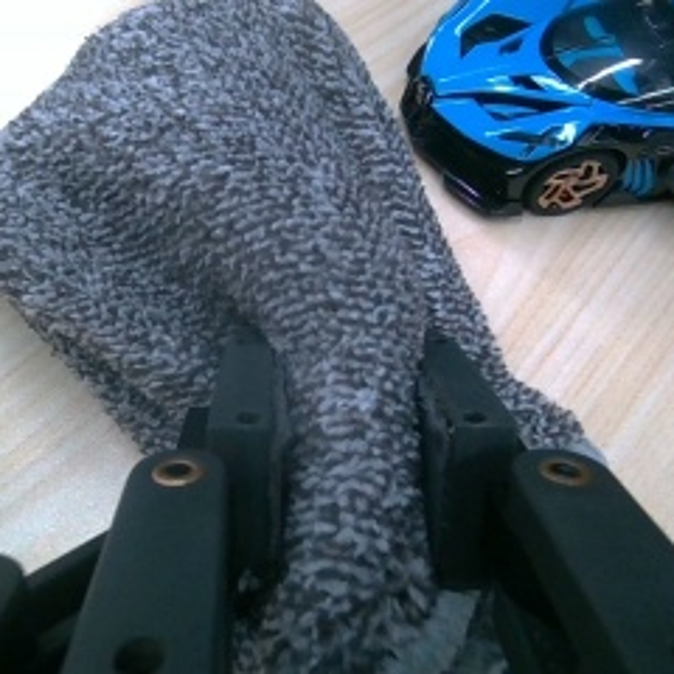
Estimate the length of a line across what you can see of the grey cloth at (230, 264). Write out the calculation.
Actual size ≈ 11.1 cm
Endpoints: (82, 50), (470, 611)
Size in the image = √((470 − 82)² + (611 − 50)²) = 682 px
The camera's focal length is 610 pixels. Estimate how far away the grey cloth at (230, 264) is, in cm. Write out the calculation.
Depth = focal length × actual size ÷ size in the image = 610 × 11.1 ÷ 682 = 9.9 cm
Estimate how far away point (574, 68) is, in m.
0.152
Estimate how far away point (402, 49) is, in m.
0.188
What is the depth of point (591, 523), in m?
0.061
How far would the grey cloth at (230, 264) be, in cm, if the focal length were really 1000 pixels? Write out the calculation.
Depth = focal length × actual size ÷ size in the image = 1000 × 11.1 ÷ 682 = 16.3 cm
